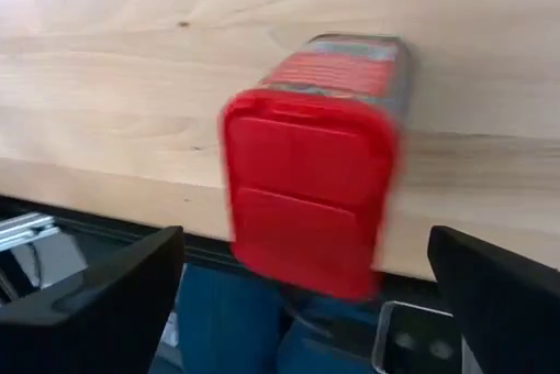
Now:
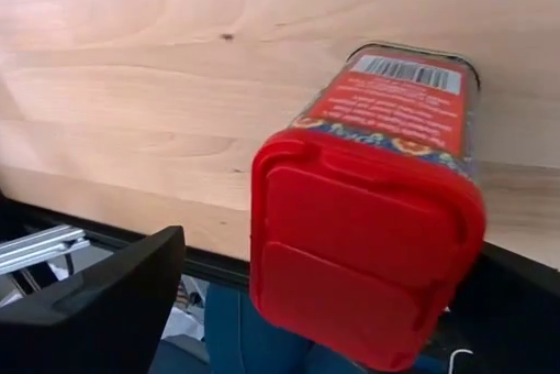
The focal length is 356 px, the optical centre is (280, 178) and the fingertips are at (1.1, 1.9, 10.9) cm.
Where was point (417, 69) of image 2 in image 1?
[356, 47]
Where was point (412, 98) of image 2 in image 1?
[348, 65]
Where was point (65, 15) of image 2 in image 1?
[36, 3]
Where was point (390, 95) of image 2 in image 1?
[330, 64]
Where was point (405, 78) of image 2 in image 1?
[345, 53]
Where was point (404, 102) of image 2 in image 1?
[341, 68]
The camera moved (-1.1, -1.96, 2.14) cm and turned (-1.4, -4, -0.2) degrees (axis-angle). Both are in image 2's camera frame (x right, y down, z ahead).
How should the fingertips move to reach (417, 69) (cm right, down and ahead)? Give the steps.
Same point in image 1: (356, 47)
Lens distortion: small
Without the rotation = (356, 47) rotated by (1.4, 4, 0.2) degrees = (384, 35)
Disparity in y = 35 − 69 = -34 px
Pixels from centre = 35 − 178 = -143 px
Depth = (focal length × move down − pixels from centre × move ahead) ÷ disparity = (356 × (-1.96) − (-143) × 2.14) ÷ (-34) = (-697.76 − (-306.02)) ÷ (-34) = -391.74 ÷ (-34) = 11.5 cm
Right of the camera = (x − centre x) × depth ÷ focal length = (417 − 280) × 11.5 ÷ 356 = 4.4 cm
Down from the camera = (y − centre y) × depth ÷ focal length = (69 − 178) × 11.5 ÷ 356 = -3.5 cm
From the fingertips = (right, down, depth) − fingertips = (4.4, -3.5, 11.5) − (1.1, 1.9, 10.9) = (3.3, -5.4, 0.6) cm
Between the fingers? no
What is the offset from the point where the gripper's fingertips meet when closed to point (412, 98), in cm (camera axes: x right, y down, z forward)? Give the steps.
Same point in image 1: (348, 65)
Lens distortion: small
Without the rotation = (348, 65) rotated by (1.4, 4, 0.2) degrees = (375, 54)
Disparity in y = 54 − 98 = -44 px
Pixels from centre = 54 − 178 = -124 px
Depth = (focal length × move down − pixels from centre × move ahead) ÷ disparity = (356 × (-1.96) − (-124) × 2.14) ÷ (-44) = (-697.76 − (-265.36)) ÷ (-44) = -432.4 ÷ (-44) = 9.8 cm
Right of the camera = (x − centre x) × depth ÷ focal length = (412 − 280) × 9.8 ÷ 356 = 3.6 cm
Down from the camera = (y − centre y) × depth ÷ focal length = (98 − 178) × 9.8 ÷ 356 = -2.2 cm
From the fingertips = (right, down, depth) − fingertips = (3.6, -2.2, 9.8) − (1.1, 1.9, 10.9) = (2.5, -4.1, -1.1) cm
Between the fingers? no
